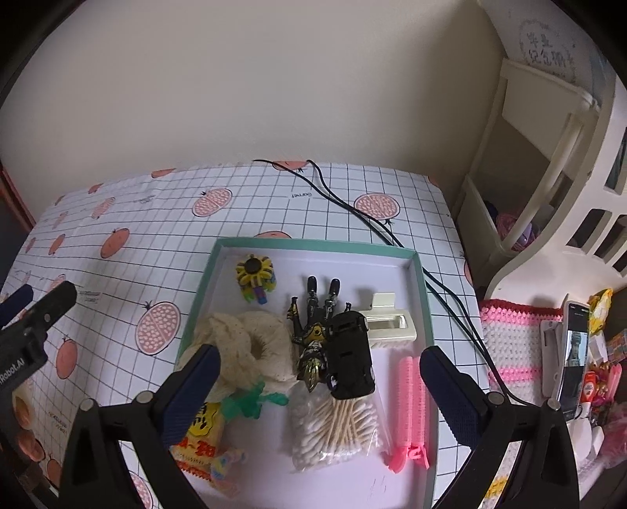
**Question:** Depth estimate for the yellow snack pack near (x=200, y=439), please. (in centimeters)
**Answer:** Around 14.1 cm.

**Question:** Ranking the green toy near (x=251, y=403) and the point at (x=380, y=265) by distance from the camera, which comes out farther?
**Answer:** The point at (x=380, y=265).

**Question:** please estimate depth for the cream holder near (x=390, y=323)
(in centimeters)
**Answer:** Around 21.1 cm.

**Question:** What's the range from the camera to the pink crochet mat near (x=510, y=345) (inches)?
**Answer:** Around 8.9 in.

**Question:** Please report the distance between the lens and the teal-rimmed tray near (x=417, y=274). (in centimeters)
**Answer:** Around 24.9 cm.

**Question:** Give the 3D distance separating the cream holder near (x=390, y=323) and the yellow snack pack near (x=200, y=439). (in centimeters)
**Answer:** Around 19.3 cm.

